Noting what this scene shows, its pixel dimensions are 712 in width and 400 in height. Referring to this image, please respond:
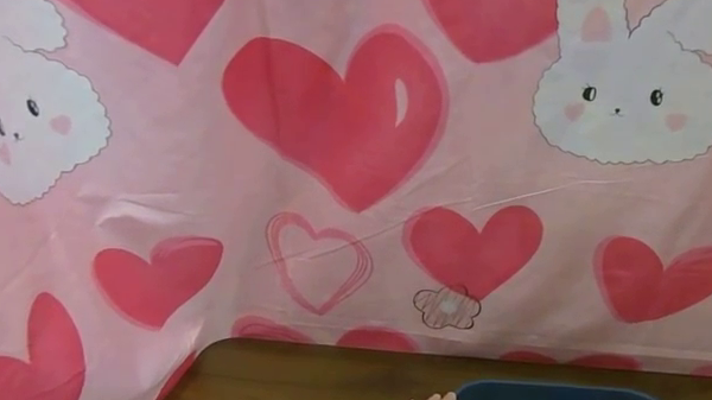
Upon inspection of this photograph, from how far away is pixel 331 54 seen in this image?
584mm

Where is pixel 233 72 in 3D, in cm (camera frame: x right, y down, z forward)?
(-11.9, -14.2, 58.9)

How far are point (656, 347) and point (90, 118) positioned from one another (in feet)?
2.28

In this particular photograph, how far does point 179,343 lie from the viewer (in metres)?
0.70

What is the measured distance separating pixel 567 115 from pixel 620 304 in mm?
269

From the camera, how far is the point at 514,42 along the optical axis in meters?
0.50

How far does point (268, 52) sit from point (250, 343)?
1.562 feet

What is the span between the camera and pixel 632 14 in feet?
1.52

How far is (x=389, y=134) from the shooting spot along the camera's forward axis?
1.899ft

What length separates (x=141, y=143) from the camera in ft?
1.93

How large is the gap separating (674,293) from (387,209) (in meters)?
0.35

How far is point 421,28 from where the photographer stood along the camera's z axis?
52.3 centimetres

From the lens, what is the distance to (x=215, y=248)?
2.268 feet

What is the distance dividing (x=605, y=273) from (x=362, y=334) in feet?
1.12

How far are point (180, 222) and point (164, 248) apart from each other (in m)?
0.04

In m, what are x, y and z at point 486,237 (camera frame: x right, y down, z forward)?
(0.149, 0.048, 0.613)

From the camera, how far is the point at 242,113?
61.7 cm

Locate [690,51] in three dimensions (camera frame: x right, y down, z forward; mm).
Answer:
(298, -148, 458)
